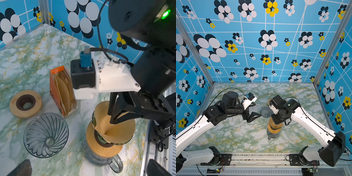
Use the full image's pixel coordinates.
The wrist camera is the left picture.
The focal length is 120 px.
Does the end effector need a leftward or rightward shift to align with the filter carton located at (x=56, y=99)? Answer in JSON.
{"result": "left"}

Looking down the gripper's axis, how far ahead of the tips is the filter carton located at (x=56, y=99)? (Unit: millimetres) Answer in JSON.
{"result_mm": 298}

